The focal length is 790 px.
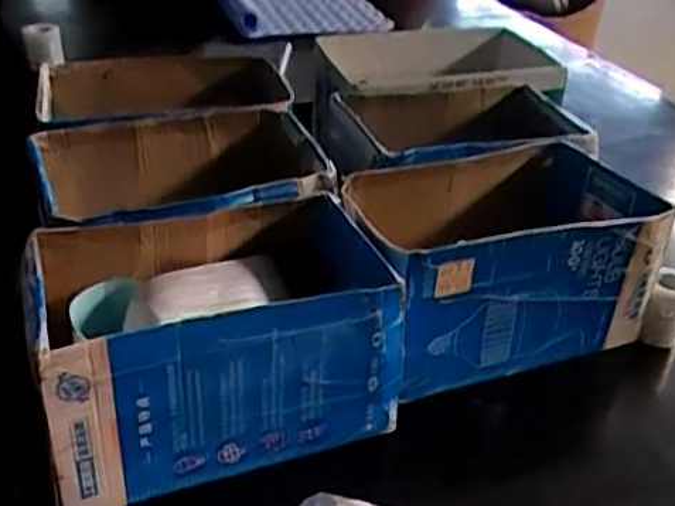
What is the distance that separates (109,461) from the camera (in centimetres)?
57.6

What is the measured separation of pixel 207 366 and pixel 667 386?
1.558 feet

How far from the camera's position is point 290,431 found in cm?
63.1

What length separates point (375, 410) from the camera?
65.2cm

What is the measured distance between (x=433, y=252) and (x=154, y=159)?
0.384 m

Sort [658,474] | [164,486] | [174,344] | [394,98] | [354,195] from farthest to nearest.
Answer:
[394,98]
[354,195]
[658,474]
[164,486]
[174,344]

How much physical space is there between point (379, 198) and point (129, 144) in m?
0.284

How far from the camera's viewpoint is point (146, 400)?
1.859 feet

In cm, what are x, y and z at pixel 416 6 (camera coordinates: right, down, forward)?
(22.4, -69.8, 223.1)

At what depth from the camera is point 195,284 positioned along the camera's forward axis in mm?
667

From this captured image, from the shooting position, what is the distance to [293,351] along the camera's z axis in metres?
0.593

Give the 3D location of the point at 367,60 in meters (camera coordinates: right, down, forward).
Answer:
(0.042, -0.273, 1.119)

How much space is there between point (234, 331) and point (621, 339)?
0.418m

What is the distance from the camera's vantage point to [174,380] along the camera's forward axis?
1.863 ft

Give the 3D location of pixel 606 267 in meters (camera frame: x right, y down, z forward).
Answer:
(0.247, 0.014, 0.719)

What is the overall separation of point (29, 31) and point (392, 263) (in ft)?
3.232

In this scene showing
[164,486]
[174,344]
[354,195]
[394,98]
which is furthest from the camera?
[394,98]

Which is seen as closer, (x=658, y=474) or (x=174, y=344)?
(x=174, y=344)

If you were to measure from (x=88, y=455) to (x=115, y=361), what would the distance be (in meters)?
0.080

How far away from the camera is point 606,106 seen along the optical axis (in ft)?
4.199

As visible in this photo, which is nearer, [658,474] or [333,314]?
[333,314]

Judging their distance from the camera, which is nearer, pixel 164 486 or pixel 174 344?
pixel 174 344

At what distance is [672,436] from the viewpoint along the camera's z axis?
69.7 centimetres
